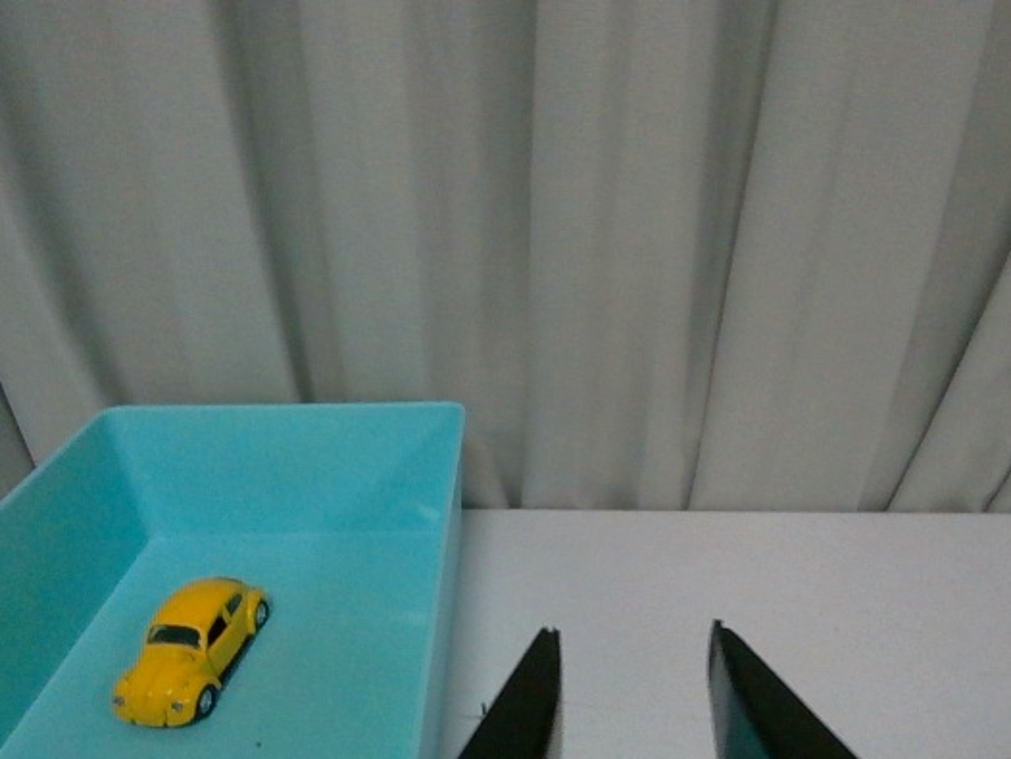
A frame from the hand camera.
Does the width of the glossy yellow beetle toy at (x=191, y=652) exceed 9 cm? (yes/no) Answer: no
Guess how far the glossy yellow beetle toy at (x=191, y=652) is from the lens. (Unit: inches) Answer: 16.0 in
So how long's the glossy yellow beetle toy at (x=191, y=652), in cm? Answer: 9.0 cm
